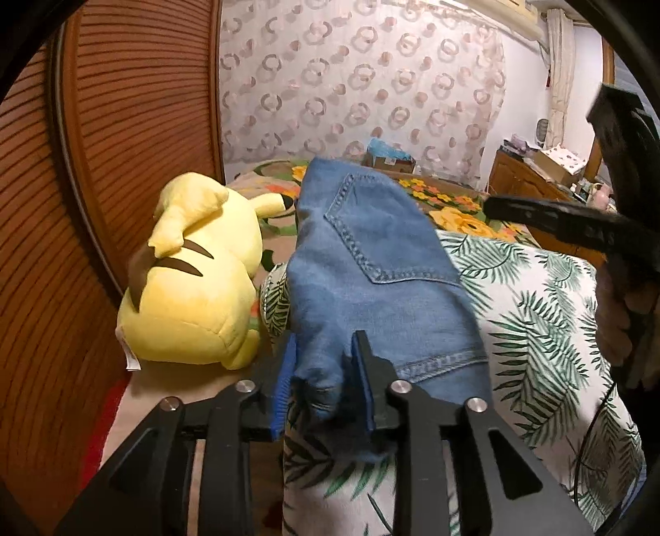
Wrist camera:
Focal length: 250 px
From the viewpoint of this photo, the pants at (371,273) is one hundred eighty millimetres away.
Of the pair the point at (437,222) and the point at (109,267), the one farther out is the point at (437,222).
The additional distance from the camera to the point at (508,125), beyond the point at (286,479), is one thousand three hundred fourteen millimetres.
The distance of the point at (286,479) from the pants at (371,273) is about one hundred fifty millimetres.
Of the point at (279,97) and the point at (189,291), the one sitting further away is the point at (279,97).
